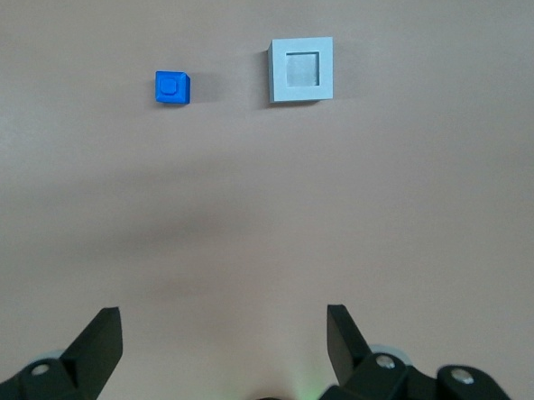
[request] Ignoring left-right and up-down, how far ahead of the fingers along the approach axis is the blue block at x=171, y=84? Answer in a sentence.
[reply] In the gripper's forward direction, the gap from the tips to the blue block at x=171, y=84 measures 38.5 centimeters.
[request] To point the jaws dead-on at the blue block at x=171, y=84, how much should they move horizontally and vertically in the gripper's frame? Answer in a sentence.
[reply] To center the blue block at x=171, y=84 on the tool axis, the gripper moves 10.8 centimeters left and 15.5 centimeters up.
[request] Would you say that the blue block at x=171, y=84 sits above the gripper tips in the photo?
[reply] Yes.
